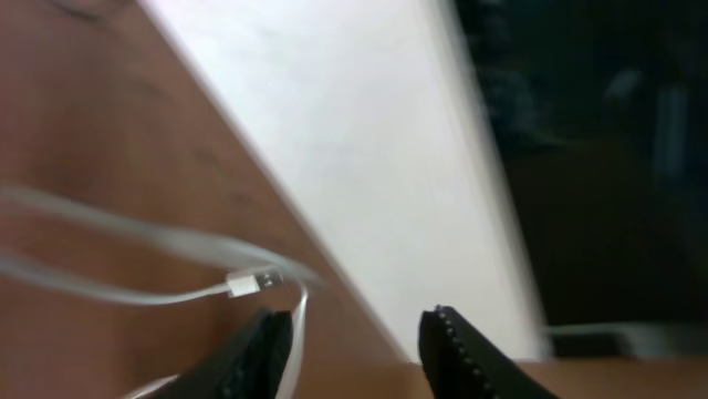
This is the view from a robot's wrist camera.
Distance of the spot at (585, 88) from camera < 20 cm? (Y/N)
N
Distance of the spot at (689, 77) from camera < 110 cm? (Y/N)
Y
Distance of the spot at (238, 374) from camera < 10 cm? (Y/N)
Y
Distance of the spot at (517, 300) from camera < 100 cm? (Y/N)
Y
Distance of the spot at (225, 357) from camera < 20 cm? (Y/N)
Y
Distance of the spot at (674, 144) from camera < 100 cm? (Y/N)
Y
